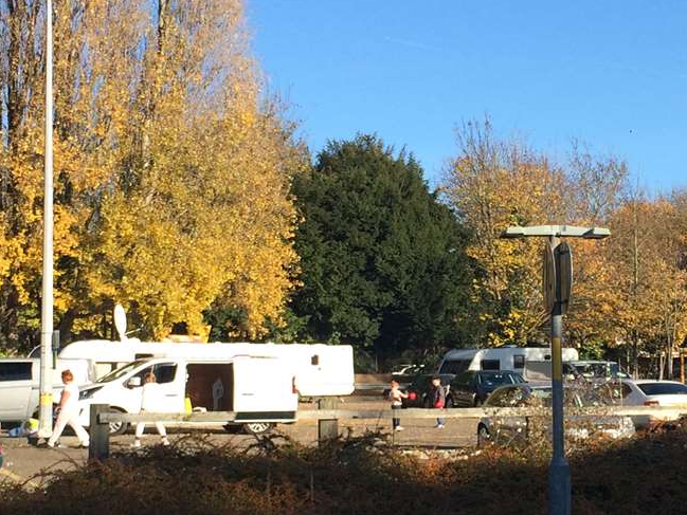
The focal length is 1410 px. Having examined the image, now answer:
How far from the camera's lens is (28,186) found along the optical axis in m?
33.9

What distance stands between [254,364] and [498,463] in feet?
53.9

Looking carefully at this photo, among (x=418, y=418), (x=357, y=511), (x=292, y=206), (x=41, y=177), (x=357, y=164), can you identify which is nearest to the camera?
(x=357, y=511)

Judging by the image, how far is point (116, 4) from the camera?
1411 inches

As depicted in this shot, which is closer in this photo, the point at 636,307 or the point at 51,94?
the point at 51,94

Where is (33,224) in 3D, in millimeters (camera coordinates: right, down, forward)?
(-7258, -802, 34406)

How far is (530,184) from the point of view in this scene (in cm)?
5402

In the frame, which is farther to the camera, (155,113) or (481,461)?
(155,113)

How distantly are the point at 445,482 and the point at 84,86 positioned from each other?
23550mm

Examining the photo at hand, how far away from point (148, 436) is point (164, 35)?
16.8 metres

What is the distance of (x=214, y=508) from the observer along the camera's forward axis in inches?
477

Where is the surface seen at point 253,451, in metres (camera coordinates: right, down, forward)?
(-0.84, 1.84, 13.77)

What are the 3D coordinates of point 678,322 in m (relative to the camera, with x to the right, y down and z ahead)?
(11.43, 2.23, 47.52)

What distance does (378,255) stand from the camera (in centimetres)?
6027

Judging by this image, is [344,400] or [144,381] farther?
[344,400]

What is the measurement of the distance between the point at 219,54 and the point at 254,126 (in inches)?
89.4

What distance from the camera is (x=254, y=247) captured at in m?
39.6

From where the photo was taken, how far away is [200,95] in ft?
126

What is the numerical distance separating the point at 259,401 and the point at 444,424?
11.4 meters

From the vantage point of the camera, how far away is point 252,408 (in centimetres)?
2949

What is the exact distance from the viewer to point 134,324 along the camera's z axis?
3723 centimetres

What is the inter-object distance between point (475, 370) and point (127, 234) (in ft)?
41.8

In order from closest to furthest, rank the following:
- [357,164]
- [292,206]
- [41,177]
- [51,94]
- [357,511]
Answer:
[357,511] → [51,94] → [41,177] → [292,206] → [357,164]
